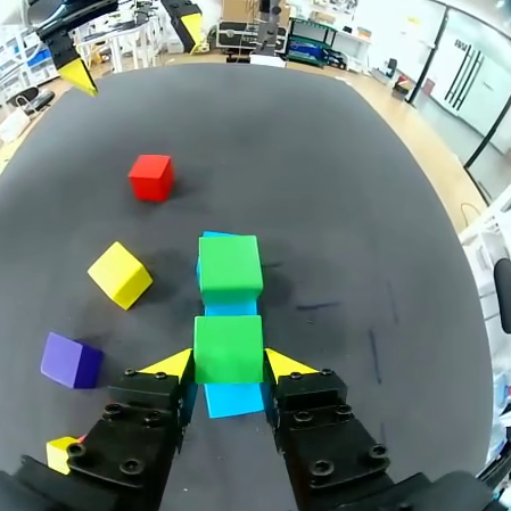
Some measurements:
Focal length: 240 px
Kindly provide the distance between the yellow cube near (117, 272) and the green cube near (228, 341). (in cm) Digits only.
8.9

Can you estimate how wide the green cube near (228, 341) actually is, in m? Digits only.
0.028

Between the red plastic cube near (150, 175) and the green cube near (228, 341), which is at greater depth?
red plastic cube

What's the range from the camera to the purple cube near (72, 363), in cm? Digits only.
11.1

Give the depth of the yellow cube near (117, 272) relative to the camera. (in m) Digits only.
0.140

